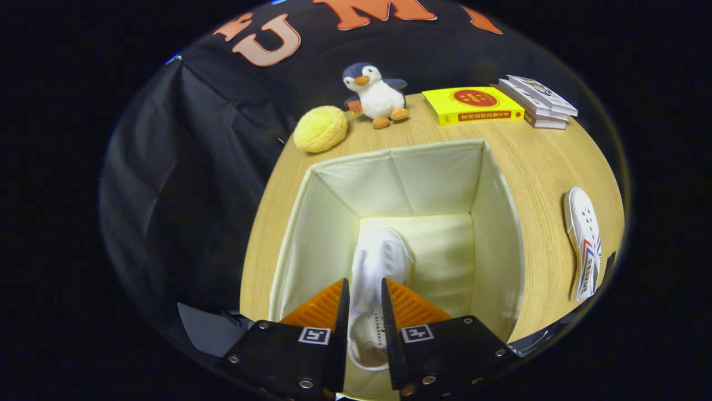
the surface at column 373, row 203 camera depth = 25.5 centimetres
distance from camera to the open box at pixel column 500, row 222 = 12.5 centimetres
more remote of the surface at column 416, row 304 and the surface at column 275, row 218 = the surface at column 275, row 218
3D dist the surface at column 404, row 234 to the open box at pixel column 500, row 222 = 16.3 centimetres
